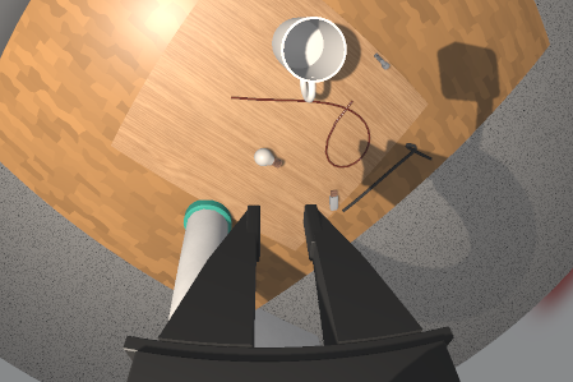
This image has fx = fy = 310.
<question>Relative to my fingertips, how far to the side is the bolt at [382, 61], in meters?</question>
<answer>right 0.179</answer>
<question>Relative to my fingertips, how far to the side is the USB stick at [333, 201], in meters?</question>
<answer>right 0.118</answer>
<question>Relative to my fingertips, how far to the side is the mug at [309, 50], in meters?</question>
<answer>right 0.058</answer>
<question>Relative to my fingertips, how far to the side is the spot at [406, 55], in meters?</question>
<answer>right 0.230</answer>
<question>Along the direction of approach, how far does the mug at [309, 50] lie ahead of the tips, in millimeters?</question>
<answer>331</answer>
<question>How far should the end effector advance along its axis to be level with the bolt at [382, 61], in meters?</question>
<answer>0.335</answer>
